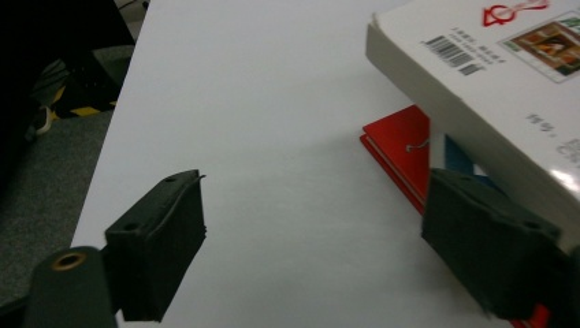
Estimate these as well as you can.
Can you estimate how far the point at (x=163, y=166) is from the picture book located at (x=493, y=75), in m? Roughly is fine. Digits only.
0.17
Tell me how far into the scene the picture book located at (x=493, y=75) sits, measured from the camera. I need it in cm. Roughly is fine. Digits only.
11
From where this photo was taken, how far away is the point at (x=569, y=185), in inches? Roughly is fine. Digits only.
3
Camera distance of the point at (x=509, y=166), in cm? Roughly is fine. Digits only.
10
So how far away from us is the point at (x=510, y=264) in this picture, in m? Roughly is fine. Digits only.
0.06
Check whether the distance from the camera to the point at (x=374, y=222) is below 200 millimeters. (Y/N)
Y
